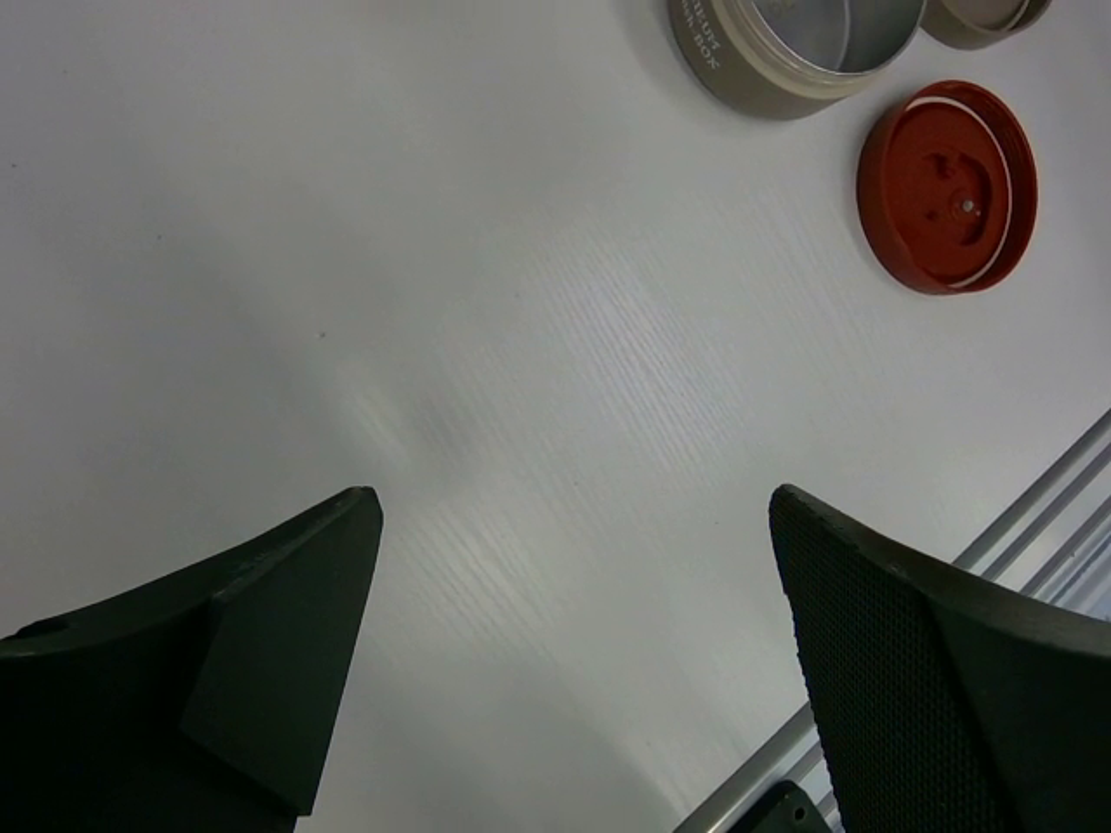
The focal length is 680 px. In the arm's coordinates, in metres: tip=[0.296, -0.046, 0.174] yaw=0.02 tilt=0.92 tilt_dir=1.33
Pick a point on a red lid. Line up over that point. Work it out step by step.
Red lid: at (946, 177)
Where the gripper would land: (459, 465)
Gap right in the image ≈ 0.281 m
Gap up in the image ≈ 0.158 m
Image right, in the arm's axes = (cos(yaw), sin(yaw)) = (cos(0.02), sin(0.02)) = (1.000, 0.020)
Image up, in the arm's axes = (-sin(yaw), cos(yaw)) = (-0.020, 1.000)
Move = gap right · image right + gap up · image up = 0.281 · (1.000, 0.020) + 0.158 · (-0.020, 1.000) = (0.278, 0.164) m
Target = tip + move = (0.296, -0.046) + (0.278, 0.164) = (0.574, 0.118) m
Distance to move = √(0.278² + 0.164²) = 0.323 m
Lined up before the move (within 0.02 m)? 0.323 ≥ 0.02, so no
